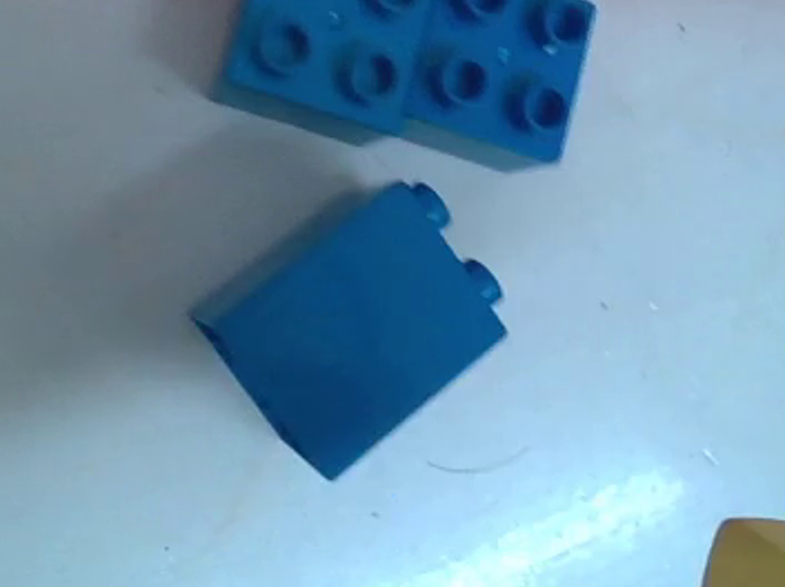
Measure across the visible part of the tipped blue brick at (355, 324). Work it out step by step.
Physical size ≈ 4.0 cm
Edge pixels: (254, 401), (453, 251)
Size in pixels = √((453 − 254)² + (401 − 251)²) = 249 px
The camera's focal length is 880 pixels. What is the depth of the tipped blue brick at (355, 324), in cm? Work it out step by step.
Distance from the camera = focal length × physical size / size in pixels = 880 × 4.0 / 249 = 14.1 cm
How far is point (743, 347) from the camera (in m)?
0.19
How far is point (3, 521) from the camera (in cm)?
15.5
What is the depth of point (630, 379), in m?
0.18
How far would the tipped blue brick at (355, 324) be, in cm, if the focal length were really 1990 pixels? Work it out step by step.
Distance from the camera = focal length × physical size / size in pixels = 1990 × 4.0 / 249 = 32.0 cm
